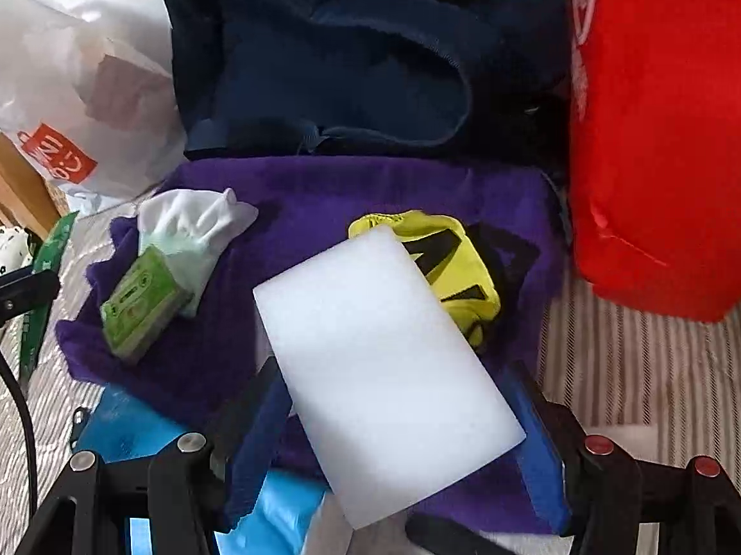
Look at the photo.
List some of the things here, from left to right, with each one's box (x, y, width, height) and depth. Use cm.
purple towel: [56, 156, 509, 377]; 30.6 cm
green soap package: [101, 245, 90, 120]; 23.4 cm
white cloth: [138, 189, 121, 128]; 27.6 cm
yellow black cloth: [348, 210, 153, 138]; 23.7 cm

